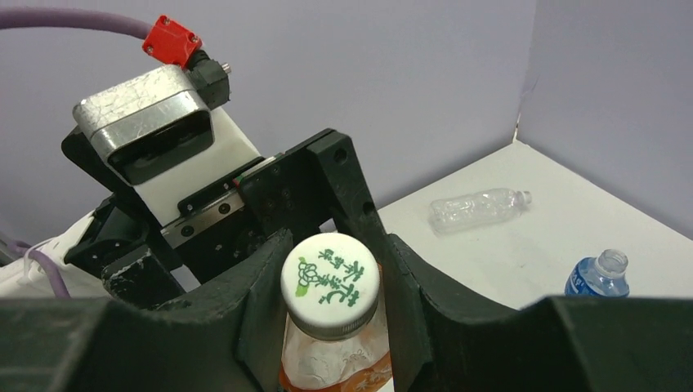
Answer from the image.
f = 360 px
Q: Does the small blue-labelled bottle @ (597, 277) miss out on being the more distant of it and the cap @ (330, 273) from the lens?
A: No.
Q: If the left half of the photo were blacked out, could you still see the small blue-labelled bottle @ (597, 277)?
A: Yes.
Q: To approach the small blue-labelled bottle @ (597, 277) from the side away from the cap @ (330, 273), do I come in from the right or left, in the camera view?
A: Right.
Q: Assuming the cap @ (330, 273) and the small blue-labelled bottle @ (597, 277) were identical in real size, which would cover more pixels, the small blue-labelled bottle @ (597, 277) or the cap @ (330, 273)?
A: The cap.
